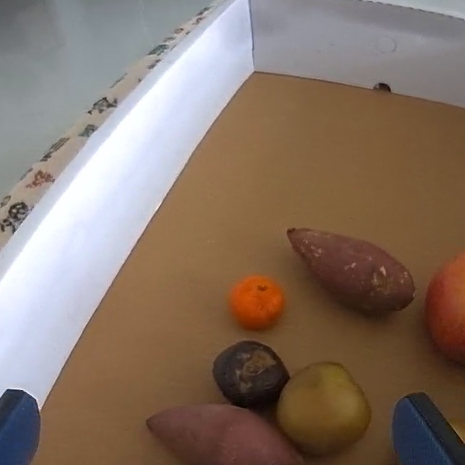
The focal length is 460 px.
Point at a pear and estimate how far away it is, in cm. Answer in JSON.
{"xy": [324, 409], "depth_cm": 21.1}
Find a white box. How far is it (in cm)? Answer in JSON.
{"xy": [99, 191], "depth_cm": 27.8}
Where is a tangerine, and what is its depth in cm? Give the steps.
Pixel: (256, 301)
Opposite edges: (229, 312), (283, 294)
Apparent size = sqrt((283 - 229)**2 + (312 - 294)**2) = 57 px
Actual size ~ 3.4 cm
Distance = focal length * actual size / apparent size = 460 * 3.4 / 57 = 27.4 cm
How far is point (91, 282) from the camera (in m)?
0.30
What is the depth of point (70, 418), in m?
0.27
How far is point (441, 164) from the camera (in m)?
0.36
